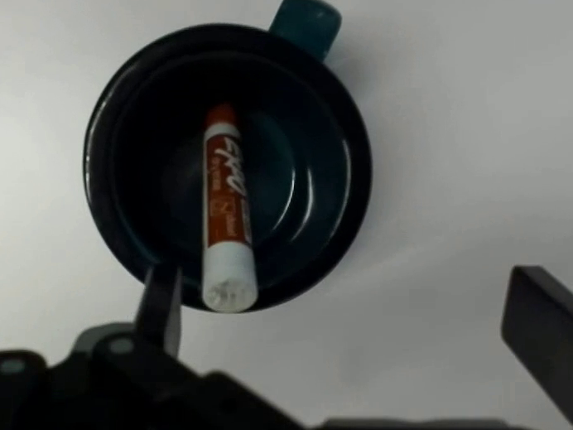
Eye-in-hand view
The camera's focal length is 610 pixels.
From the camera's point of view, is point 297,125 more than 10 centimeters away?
yes
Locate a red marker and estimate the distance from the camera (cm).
226,190, 20.8 centimeters
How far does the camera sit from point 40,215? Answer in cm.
29.0
